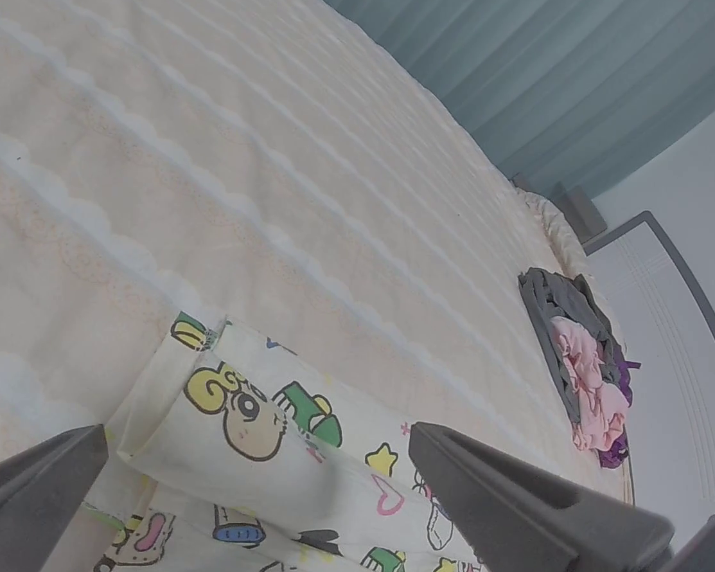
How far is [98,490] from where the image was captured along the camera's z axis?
3.15 inches

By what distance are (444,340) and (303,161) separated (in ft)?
0.650

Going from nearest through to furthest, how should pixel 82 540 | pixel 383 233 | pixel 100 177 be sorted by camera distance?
pixel 82 540 → pixel 100 177 → pixel 383 233

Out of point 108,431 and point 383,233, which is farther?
point 383,233

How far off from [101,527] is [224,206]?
0.566 feet

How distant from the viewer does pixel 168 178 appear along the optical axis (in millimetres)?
164

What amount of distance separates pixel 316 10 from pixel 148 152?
80.6cm

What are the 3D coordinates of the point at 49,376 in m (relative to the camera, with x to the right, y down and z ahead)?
(-0.107, 0.036, 0.084)

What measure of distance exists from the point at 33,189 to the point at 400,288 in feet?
0.867

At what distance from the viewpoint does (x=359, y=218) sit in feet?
0.964

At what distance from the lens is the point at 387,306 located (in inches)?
10.29

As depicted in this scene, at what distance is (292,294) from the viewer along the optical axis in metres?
0.195

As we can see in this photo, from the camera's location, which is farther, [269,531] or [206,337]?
[206,337]

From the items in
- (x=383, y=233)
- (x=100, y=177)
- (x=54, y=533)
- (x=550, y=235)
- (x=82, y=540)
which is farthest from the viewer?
(x=550, y=235)

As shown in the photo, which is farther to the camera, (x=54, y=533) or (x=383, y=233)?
(x=383, y=233)

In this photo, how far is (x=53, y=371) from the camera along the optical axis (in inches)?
3.39

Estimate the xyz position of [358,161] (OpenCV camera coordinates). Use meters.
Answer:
(0.005, -0.133, 0.353)

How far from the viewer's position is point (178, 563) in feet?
0.272

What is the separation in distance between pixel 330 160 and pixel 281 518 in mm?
288

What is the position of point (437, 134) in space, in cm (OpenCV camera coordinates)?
(20.0, -34.5, 75.4)

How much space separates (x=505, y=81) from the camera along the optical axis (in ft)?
4.220

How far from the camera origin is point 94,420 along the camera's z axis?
9.1 centimetres

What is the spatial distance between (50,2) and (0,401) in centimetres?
31.5
